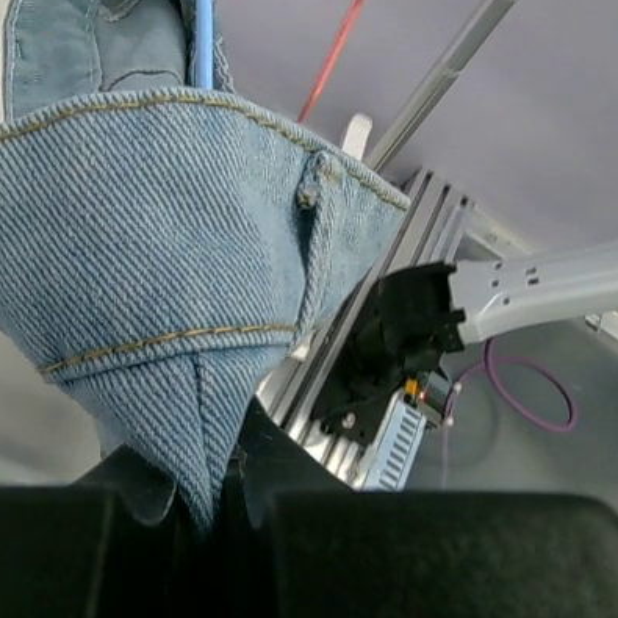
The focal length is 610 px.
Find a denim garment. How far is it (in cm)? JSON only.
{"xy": [150, 230], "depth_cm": 8.7}
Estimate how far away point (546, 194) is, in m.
0.777
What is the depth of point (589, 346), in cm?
79.5
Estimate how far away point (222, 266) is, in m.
0.090
